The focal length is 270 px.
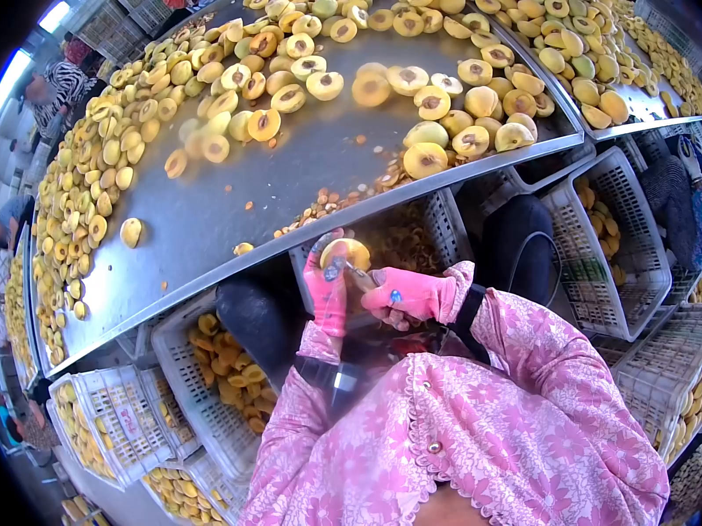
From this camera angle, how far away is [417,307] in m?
0.322

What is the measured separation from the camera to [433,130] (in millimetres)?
391

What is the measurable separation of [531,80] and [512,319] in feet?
1.495

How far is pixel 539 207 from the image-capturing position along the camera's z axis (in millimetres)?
358

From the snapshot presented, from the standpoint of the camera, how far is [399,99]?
1.454 ft

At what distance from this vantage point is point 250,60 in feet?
1.633

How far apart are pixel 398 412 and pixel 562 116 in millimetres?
600

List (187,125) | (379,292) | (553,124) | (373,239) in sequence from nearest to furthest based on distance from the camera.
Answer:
(379,292) < (553,124) < (187,125) < (373,239)

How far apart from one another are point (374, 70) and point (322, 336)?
481mm

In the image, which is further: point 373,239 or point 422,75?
point 373,239

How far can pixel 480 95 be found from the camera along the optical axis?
0.376 metres

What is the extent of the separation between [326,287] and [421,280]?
0.125 meters

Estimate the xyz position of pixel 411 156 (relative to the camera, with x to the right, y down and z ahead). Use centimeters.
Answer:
(8.8, -16.0, 37.4)

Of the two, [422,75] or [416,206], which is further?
[416,206]

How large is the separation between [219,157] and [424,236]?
0.557 meters

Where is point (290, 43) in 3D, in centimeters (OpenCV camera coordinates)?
(-15.1, -50.4, 45.8)

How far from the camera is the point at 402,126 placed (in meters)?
0.439

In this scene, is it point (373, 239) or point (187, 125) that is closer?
point (187, 125)

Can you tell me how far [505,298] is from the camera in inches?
11.73

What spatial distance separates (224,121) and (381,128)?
323mm

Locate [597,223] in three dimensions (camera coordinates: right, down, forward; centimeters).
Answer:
(84.7, -14.4, 63.6)

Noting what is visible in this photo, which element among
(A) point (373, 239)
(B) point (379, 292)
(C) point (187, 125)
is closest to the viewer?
(B) point (379, 292)

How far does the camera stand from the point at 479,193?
73.7 cm
